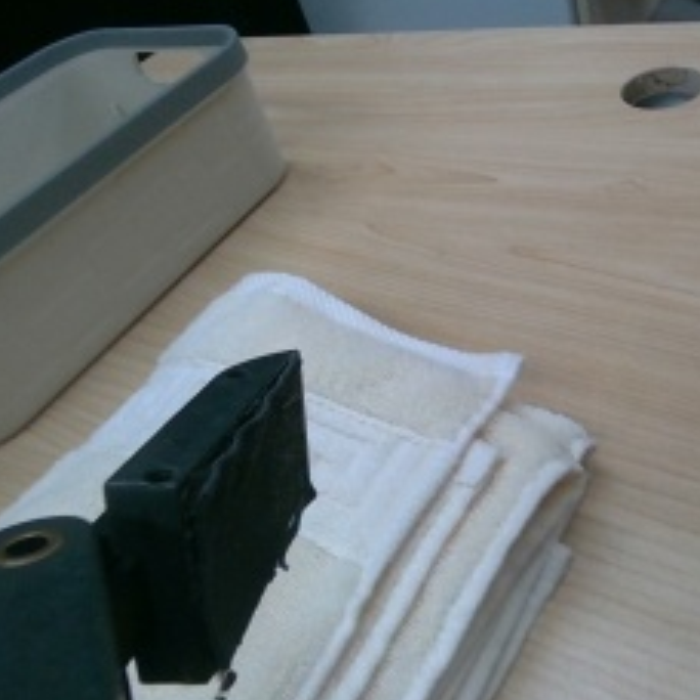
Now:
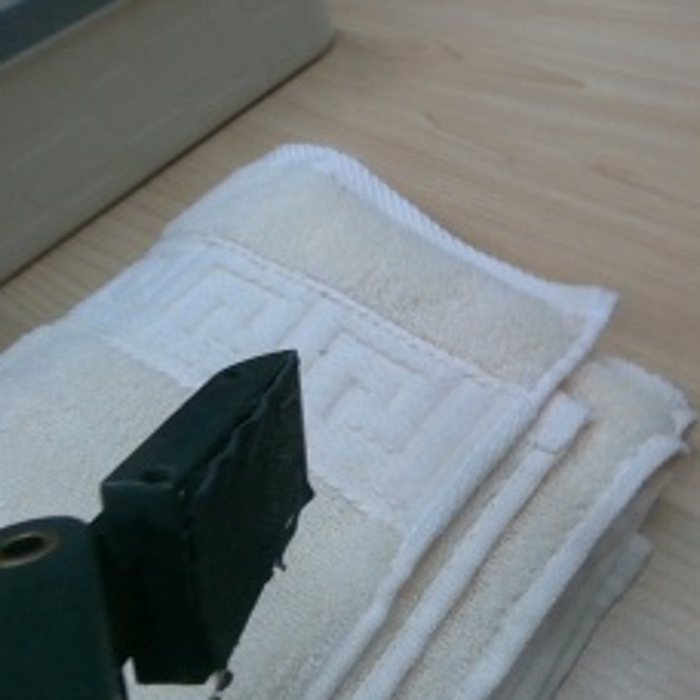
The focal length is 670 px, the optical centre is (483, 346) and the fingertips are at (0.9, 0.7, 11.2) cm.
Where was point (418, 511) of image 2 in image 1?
[373, 547]
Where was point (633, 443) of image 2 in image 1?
[534, 470]
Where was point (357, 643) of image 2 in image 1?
[335, 650]
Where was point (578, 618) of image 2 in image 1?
[516, 615]
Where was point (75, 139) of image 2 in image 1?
[79, 294]
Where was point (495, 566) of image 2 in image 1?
[436, 579]
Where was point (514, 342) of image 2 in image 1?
[437, 406]
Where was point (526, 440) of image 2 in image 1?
[452, 480]
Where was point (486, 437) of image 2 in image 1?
[420, 483]
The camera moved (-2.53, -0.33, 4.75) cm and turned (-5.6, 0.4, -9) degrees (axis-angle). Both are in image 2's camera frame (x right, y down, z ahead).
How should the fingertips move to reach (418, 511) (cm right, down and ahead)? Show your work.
Same point in image 1: (373, 547)
Lens distortion: small
Without the rotation = (373, 547) rotated by (5.6, -0.4, 9) degrees = (346, 458)
Parallax in x = 346 − 418 = -72 px
Pixels from centre = 346 − 483 = -137 px
Depth = (focal length × move right − pixels from centre × move ahead) ÷ parallax = (670 × (-2.53) − (-137) × 4.75) ÷ (-72) = (-1695.1 − (-650.75)) ÷ (-72) = -1044.35 ÷ (-72) = 14.5 cm
Right of the camera = (x − centre x) × depth ÷ focal length = (418 − 483) × 14.5 ÷ 670 = -1.4 cm
Down from the camera = (y − centre y) × depth ÷ focal length = (511 − 346) × 14.5 ÷ 670 = 3.6 cm
Offset = (right, down, depth) − fingertips = (-1.4, 3.6, 14.5) − (0.9, 0.7, 11.2) = (-2.3, 2.9, 3.3) cm
Is that point where the fingertips would close? no
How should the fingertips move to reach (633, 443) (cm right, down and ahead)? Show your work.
Same point in image 1: (534, 470)
Lens distortion: small
Without the rotation = (534, 470) rotated by (5.6, -0.4, 9) degrees = (514, 409)
Parallax in x = 514 − 633 = -119 px
Pixels from centre = 514 − 483 = 31 px
Depth = (focal length × move right − pixels from centre × move ahead) ÷ parallax = (670 × (-2.53) − 31 × 4.75) ÷ (-119) = (-1695.1 − 147.25) ÷ (-119) = -1842.35 ÷ (-119) = 15.5 cm
Right of the camera = (x − centre x) × depth ÷ focal length = (633 − 483) × 15.5 ÷ 670 = 3.5 cm
Down from the camera = (y − centre y) × depth ÷ focal length = (443 − 346) × 15.5 ÷ 670 = 2.2 cm
Offset = (right, down, depth) − fingertips = (3.5, 2.2, 15.5) − (0.9, 0.7, 11.2) = (2.6, 1.5, 4.3) cm
Is that point where the fingertips would close? no
